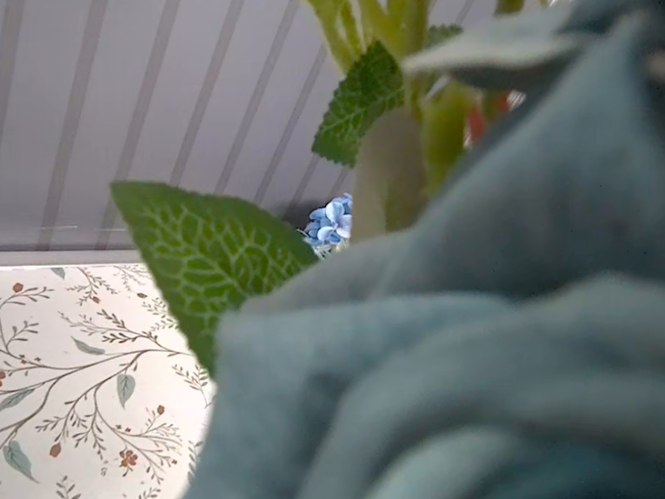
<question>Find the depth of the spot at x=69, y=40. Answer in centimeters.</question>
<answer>44 cm</answer>
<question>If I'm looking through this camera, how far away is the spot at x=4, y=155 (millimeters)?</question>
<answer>461 mm</answer>
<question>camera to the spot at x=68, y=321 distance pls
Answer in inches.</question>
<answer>18 in</answer>
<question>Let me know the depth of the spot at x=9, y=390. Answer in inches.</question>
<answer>15 in</answer>
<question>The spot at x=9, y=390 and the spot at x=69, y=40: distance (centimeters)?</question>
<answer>25 cm</answer>
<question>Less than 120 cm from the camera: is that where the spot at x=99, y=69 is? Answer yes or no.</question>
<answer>yes</answer>
